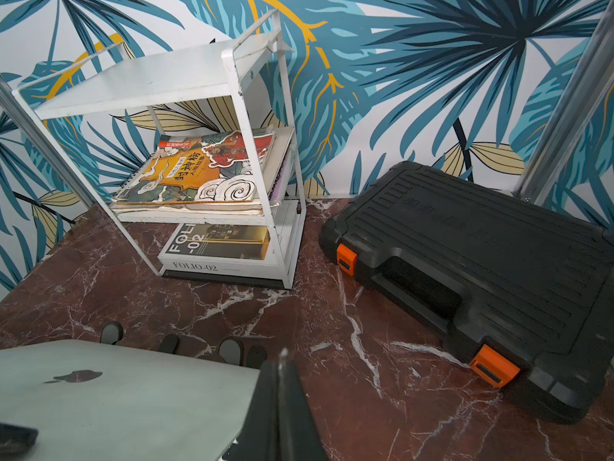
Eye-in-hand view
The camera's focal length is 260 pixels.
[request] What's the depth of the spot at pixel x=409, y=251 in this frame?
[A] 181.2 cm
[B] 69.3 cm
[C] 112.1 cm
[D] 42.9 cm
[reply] [D] 42.9 cm
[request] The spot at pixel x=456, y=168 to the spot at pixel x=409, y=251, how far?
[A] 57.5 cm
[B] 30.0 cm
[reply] [B] 30.0 cm
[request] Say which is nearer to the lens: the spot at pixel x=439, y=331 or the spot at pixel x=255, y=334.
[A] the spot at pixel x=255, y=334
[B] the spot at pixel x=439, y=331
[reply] [B] the spot at pixel x=439, y=331
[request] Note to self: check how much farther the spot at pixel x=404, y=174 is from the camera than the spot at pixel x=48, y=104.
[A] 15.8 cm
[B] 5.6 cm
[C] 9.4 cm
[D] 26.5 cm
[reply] [D] 26.5 cm
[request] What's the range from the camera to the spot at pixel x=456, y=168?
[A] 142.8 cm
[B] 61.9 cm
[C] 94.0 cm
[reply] [B] 61.9 cm
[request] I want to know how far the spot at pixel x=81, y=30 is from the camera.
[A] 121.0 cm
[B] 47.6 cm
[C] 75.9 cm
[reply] [B] 47.6 cm
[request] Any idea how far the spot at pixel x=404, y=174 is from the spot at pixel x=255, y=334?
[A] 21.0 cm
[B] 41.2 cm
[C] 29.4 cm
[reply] [B] 41.2 cm
